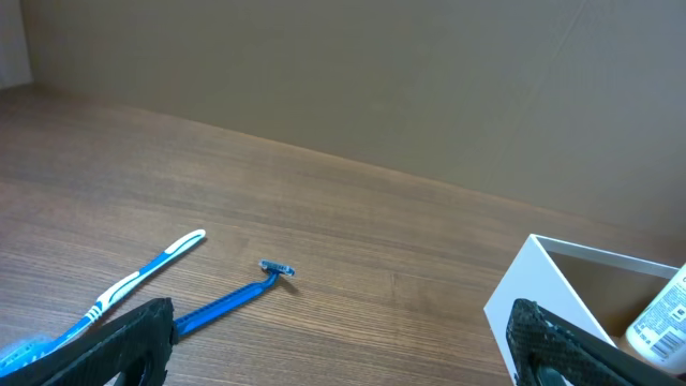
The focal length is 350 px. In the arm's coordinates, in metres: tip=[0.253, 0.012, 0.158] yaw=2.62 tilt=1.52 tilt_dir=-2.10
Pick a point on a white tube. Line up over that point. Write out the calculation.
White tube: pixel (656, 332)
Spot straight below the gripper: below the picture
Offset right in the picture ≈ 0.326 m
Offset up in the picture ≈ 0.151 m
Picture right, in the arm's axes = (cos(yaw), sin(yaw)) = (cos(2.62), sin(2.62)) = (-0.867, 0.498)
Picture up, in the arm's axes = (-sin(yaw), cos(yaw)) = (-0.498, -0.867)
Move = offset right × picture right + offset up × picture up = 0.326 × (-0.867, 0.498) + 0.151 × (-0.498, -0.867) = (-0.358, 0.031) m
Goal = tip + move = (0.253, 0.012) + (-0.358, 0.031) = (-0.105, 0.043) m
Distance to move = √((-0.358)² + 0.031²) = 0.359 m
Lined up before moving (within 0.02 m)? 0.359 ≥ 0.02, so no
